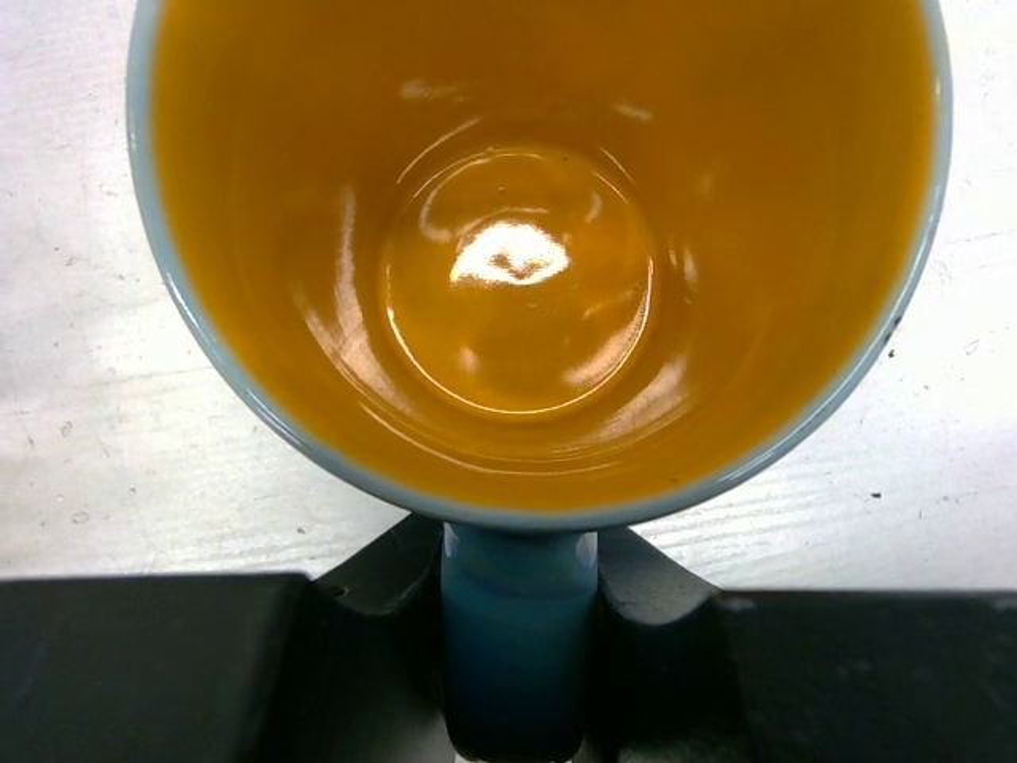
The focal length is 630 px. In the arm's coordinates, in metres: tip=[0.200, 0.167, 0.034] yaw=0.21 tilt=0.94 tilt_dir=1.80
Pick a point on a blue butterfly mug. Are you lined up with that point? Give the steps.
Blue butterfly mug: at (523, 255)
Spot straight below the gripper: (515, 466)
Gap right in the picture ≈ 0.002 m
Gap up in the picture ≈ 0.048 m
Picture right, in the arm's axes = (cos(yaw), sin(yaw)) = (cos(0.21), sin(0.21)) = (0.978, 0.208)
Picture up, in the arm's axes = (-sin(yaw), cos(yaw)) = (-0.208, 0.978)
Move = gap right · picture right + gap up · picture up = 0.002 · (0.978, 0.208) + 0.048 · (-0.208, 0.978) = (-0.008, 0.047) m
Goal = tip + move = (0.200, 0.167) + (-0.008, 0.047) = (0.192, 0.214) m
Length of the move = √((-0.008)² + 0.047²) = 0.048 m
Lined up (within 0.02 m)? 0.048 ≥ 0.02, so no
